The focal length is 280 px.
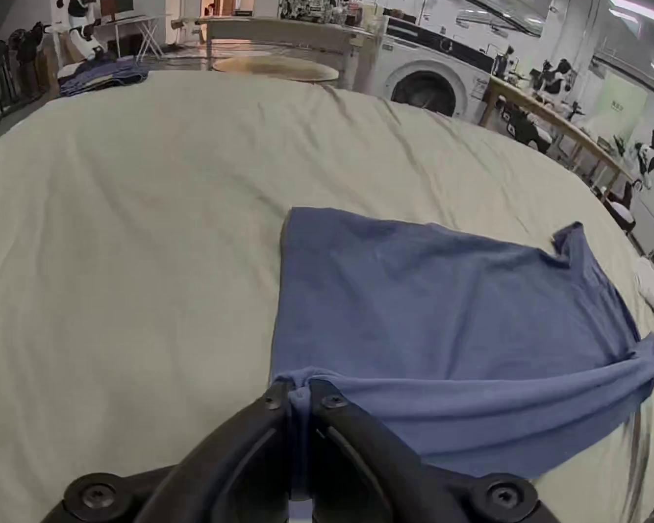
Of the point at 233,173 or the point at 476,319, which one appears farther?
the point at 233,173

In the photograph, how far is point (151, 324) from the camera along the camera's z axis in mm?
184

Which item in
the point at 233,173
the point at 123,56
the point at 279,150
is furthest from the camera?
the point at 123,56

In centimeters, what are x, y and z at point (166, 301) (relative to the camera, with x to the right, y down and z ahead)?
(-12.9, 3.3, 19.9)

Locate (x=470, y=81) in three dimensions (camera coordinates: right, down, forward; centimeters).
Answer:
(73.4, -87.7, 109.0)

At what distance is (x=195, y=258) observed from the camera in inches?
9.12

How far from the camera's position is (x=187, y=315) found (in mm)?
197

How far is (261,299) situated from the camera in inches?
8.82

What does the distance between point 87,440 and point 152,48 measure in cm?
479.5

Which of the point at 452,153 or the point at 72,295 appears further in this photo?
the point at 452,153

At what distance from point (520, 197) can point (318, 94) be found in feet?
1.75

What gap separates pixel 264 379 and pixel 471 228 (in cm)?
33.6

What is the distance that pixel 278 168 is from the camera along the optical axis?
0.35 m

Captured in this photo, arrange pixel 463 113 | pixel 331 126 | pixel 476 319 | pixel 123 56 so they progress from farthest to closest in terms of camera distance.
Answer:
pixel 123 56 → pixel 463 113 → pixel 331 126 → pixel 476 319

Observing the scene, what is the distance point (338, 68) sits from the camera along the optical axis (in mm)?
1343

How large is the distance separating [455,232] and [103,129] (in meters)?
0.58

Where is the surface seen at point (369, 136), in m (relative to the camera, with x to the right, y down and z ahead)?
(0.084, -0.234, 0.490)

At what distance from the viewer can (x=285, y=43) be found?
3.656 ft

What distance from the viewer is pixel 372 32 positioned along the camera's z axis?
3.388 feet

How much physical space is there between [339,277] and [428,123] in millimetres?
601

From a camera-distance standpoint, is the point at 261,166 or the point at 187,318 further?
the point at 261,166

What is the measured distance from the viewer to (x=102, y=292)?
0.18 metres

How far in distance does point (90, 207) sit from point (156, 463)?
0.899 ft
